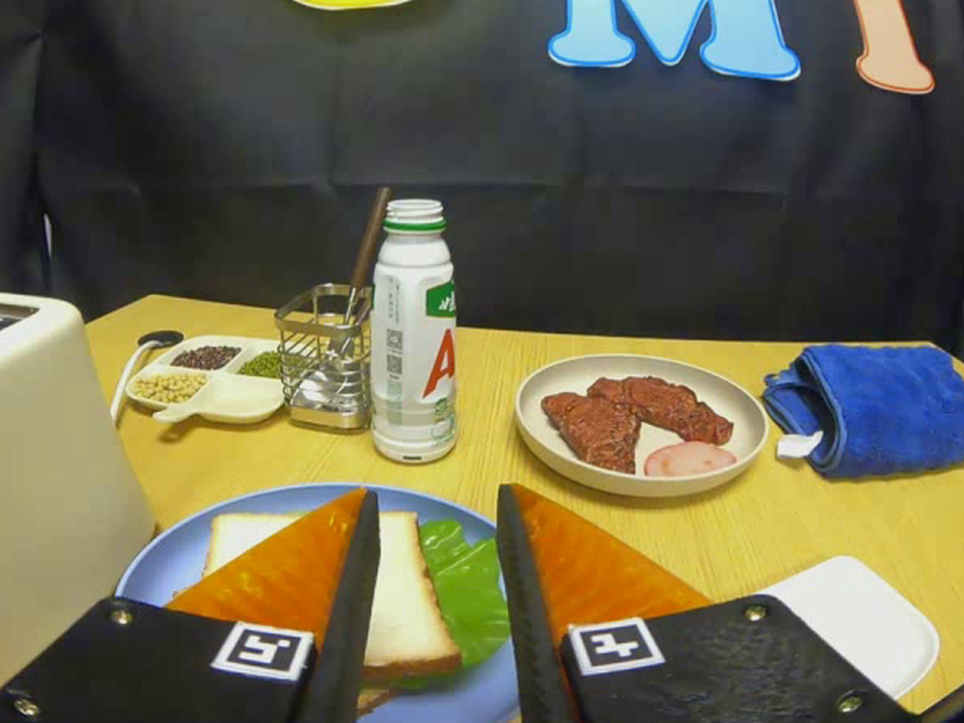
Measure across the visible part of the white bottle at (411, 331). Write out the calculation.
Real span: about 5.4 cm
Edges: (370, 331), (453, 331)
Apparent span = 453 - 370 = 83 px
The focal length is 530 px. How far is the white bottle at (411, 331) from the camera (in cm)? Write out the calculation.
Distance from the camera = focal length * real span / apparent span = 530 * 5.4 / 83 = 34.5 cm
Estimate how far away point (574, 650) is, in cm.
6.0
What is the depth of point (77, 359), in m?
0.194
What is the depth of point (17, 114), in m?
0.645
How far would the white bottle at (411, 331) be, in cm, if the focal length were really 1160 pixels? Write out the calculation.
Distance from the camera = focal length * real span / apparent span = 1160 * 5.4 / 83 = 75.5 cm
